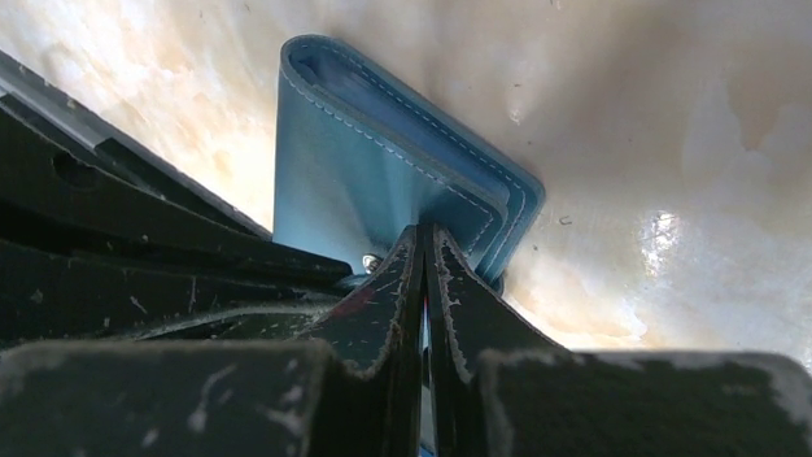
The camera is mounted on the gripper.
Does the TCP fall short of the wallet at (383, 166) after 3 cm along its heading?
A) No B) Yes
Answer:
A) No
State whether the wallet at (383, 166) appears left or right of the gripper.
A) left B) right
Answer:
A) left
